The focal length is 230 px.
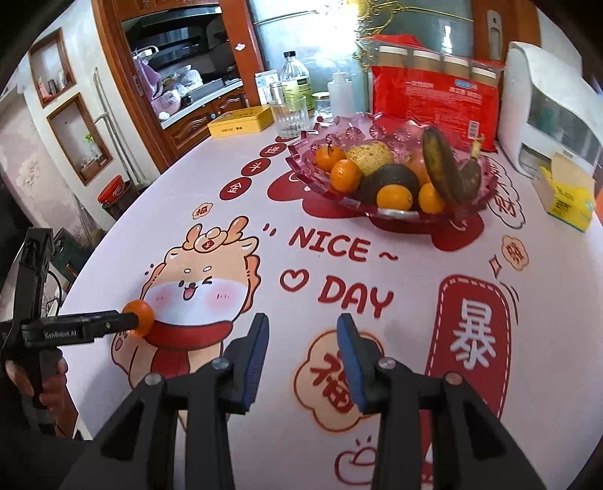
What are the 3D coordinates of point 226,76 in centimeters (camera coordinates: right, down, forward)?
(-64.2, -155.5, 141.8)

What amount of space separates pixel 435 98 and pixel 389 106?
0.320ft

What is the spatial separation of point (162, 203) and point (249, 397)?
45.4cm

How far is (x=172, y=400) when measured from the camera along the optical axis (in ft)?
0.20

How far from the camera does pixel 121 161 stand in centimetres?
100.6

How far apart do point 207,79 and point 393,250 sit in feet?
6.92

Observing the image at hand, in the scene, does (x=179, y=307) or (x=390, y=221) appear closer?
(x=179, y=307)

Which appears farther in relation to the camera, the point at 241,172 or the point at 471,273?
the point at 241,172

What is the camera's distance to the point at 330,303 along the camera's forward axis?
0.711 ft

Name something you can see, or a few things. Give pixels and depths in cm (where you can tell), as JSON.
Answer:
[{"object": "yellow tin", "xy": [241, 121], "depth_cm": 50.8}, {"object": "white appliance", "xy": [547, 106]}, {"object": "blackened banana", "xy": [439, 166], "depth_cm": 14.5}, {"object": "red snack bag", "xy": [433, 98], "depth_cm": 30.0}, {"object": "pink glass fruit bowl", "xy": [381, 211]}, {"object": "dark avocado", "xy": [388, 181], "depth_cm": 22.1}]

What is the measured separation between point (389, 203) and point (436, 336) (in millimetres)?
131

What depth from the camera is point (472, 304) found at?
18.4cm

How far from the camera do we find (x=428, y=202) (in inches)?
8.01

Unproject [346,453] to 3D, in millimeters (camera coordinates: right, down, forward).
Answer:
(35, 153, 132)

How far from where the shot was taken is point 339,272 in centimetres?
23.5

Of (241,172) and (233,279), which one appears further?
(241,172)

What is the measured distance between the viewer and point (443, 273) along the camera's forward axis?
212 millimetres

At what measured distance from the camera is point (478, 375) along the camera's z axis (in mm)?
142
